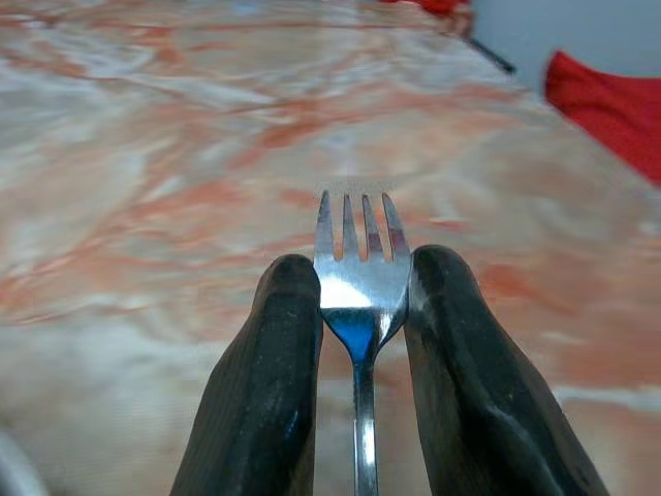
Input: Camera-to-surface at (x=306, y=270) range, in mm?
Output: 92
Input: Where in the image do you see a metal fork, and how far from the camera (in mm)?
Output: (x=357, y=278), 102 mm
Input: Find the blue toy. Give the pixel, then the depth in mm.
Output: blue toy not found
